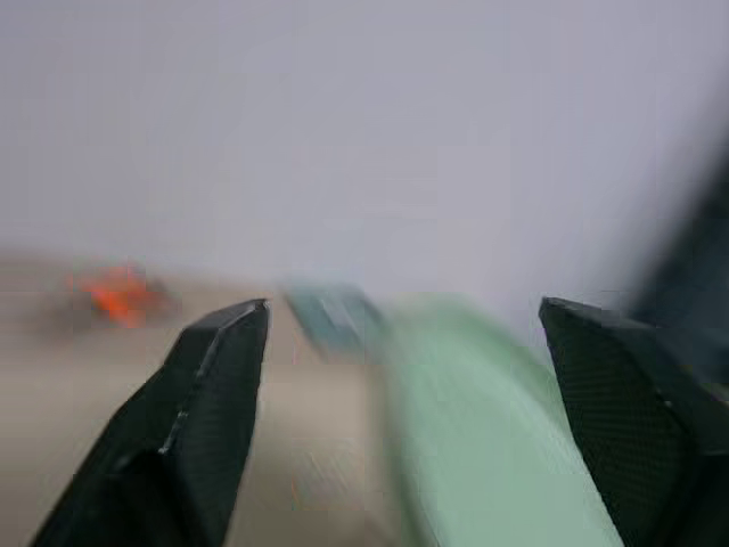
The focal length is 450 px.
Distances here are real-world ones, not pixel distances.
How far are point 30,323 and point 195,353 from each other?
0.380 metres

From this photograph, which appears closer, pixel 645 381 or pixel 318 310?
pixel 645 381

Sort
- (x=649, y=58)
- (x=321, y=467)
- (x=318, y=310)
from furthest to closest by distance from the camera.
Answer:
(x=649, y=58) → (x=318, y=310) → (x=321, y=467)

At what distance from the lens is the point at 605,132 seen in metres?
0.827

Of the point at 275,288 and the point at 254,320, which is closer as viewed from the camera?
the point at 254,320

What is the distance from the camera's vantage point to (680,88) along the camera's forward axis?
83.0 centimetres

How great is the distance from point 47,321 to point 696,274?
1.011 meters

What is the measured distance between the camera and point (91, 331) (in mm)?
381

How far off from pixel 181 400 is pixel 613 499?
7.2 centimetres

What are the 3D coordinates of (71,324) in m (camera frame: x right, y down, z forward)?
(-0.248, 0.040, 0.377)

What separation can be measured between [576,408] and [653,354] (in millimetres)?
24

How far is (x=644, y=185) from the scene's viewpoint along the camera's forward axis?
2.980ft

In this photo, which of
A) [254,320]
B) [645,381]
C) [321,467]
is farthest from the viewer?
[321,467]

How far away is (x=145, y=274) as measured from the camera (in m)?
0.489

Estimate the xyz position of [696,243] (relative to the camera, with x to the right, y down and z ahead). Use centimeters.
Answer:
(63.9, -6.4, 85.9)

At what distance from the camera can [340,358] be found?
515mm

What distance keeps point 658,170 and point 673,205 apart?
0.078 meters

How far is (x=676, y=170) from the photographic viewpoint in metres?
0.843

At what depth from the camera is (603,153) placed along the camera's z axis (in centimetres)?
85.1

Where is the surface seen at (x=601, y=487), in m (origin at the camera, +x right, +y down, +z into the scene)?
(0.042, 0.037, 0.079)

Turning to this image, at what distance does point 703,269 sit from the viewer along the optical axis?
0.837 meters

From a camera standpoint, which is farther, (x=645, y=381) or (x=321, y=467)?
(x=321, y=467)

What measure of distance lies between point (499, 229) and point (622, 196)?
28.0cm
